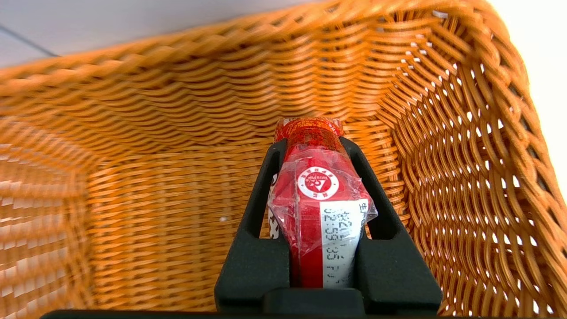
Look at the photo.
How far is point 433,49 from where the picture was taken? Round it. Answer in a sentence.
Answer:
I'd estimate 0.14 m.
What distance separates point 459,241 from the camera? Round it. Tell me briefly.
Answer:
About 0.16 m from the camera.
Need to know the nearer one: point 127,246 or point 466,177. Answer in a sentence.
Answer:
Point 466,177 is nearer the lens.
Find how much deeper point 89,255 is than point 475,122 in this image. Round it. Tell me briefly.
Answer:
0.07 m behind.
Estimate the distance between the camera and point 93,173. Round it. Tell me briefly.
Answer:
Close to 0.21 m.
